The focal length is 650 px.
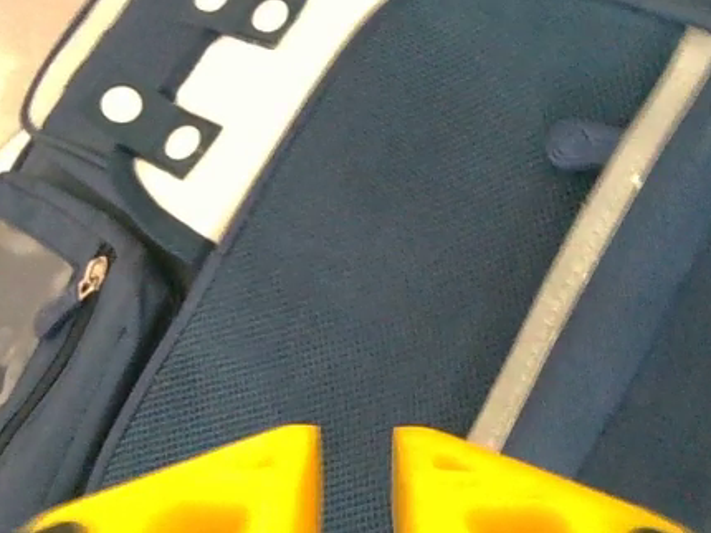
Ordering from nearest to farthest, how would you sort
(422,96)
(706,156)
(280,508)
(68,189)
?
(280,508) → (706,156) → (422,96) → (68,189)

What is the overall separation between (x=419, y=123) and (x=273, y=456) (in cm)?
13.5

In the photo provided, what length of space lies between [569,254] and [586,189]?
0.02m

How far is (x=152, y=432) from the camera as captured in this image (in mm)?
195

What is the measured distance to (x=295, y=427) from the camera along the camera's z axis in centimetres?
8.9

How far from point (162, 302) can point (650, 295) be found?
0.528ft

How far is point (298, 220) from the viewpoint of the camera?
0.20 metres

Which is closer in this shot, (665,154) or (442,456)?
(442,456)

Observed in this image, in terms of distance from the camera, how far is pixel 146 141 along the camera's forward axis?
24.5 cm

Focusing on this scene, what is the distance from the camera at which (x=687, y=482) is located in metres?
0.14

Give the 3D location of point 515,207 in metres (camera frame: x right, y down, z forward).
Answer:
(0.043, -0.016, 0.175)

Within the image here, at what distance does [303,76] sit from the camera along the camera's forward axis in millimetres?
227

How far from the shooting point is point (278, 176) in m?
0.21

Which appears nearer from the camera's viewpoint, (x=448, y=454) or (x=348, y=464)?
(x=448, y=454)

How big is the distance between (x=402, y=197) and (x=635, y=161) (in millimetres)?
63

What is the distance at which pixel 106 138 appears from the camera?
0.26 metres

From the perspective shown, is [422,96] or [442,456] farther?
[422,96]

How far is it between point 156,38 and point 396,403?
0.19 metres

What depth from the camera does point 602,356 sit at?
156 mm

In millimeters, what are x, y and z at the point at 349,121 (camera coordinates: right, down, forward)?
(-2, -45, 203)

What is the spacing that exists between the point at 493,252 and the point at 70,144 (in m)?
0.19

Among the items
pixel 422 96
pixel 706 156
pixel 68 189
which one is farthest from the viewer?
pixel 68 189

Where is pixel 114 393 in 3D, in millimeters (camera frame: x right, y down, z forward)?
(-85, 45, 228)
